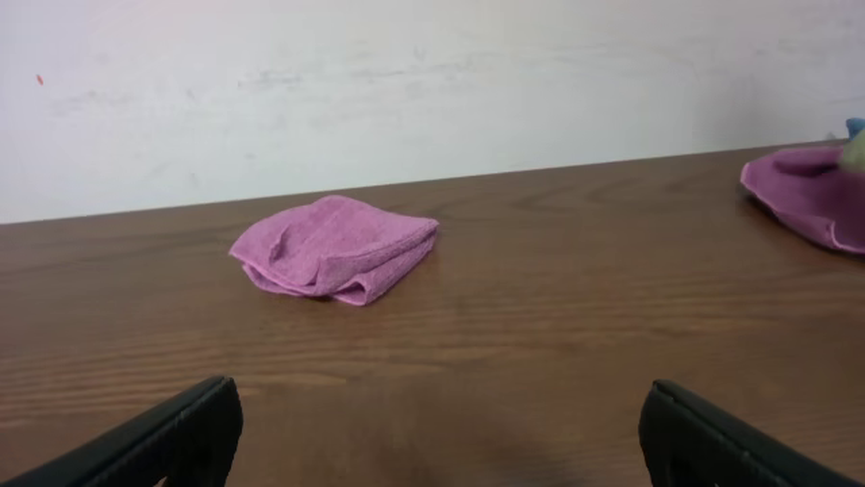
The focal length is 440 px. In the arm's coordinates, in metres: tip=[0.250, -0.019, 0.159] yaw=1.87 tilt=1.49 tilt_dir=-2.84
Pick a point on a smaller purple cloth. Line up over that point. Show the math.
Smaller purple cloth: pixel (358, 254)
Where the gripper would land: below the image
Error right in the image ≈ -0.077 m
Error up in the image ≈ 0.272 m
Image right, in the arm's axes = (cos(yaw), sin(yaw)) = (cos(1.87), sin(1.87)) = (-0.295, 0.956)
Image up, in the arm's axes = (-sin(yaw), cos(yaw)) = (-0.956, -0.295)
Move = error right × image right + error up × image up = -0.077 × (-0.295, 0.956) + 0.272 × (-0.956, -0.295) = (-0.237, -0.154) m
New position = tip + move = (0.250, -0.019) + (-0.237, -0.154) = (0.013, -0.173) m
Length of the move = √((-0.237)² + (-0.154)²) = 0.283 m
Lined up before moving (within 0.02 m)? 0.283 ≥ 0.02, so no
